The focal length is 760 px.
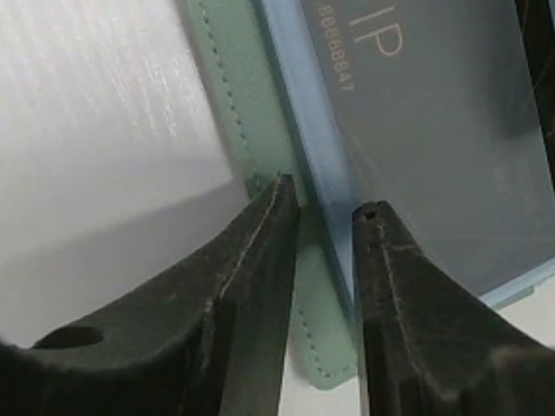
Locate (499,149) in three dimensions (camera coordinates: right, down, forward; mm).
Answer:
(48, -13, 161)

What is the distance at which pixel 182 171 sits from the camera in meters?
0.150

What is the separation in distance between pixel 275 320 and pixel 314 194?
1.09 inches

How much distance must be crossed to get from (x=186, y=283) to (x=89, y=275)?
54mm

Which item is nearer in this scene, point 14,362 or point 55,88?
point 14,362

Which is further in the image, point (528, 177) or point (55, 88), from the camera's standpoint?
point (528, 177)

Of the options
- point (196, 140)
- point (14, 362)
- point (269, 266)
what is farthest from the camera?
point (196, 140)

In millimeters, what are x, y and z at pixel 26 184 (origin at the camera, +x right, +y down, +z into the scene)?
(-45, -5, 140)

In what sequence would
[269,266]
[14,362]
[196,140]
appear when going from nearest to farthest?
[14,362] → [269,266] → [196,140]

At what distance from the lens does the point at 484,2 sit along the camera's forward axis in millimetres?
150

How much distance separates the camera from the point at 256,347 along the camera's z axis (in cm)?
11.9

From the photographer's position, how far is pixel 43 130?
0.455 ft

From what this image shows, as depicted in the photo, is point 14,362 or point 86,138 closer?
point 14,362

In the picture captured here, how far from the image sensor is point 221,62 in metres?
0.144

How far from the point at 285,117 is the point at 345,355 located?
0.189 feet

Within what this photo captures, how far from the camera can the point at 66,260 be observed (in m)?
0.147

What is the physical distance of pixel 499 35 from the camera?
15.3 cm

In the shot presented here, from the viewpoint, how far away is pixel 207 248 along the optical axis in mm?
115

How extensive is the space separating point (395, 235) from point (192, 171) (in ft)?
0.159

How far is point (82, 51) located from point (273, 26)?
0.035 m

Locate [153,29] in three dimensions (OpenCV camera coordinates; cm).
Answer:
(-2.3, -3.3, 13.9)

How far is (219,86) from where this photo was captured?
0.145m
